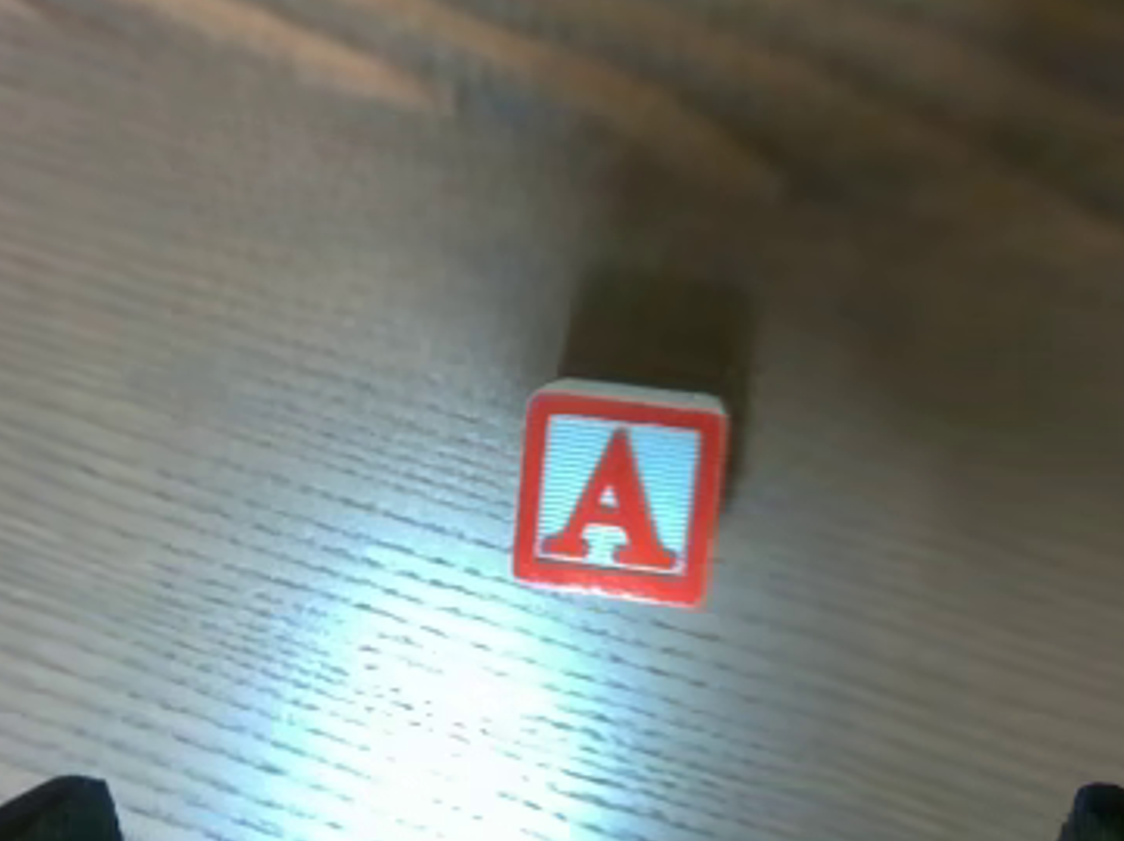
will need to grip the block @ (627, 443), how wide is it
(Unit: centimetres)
2.9 centimetres.

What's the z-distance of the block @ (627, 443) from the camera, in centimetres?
14.9 centimetres.

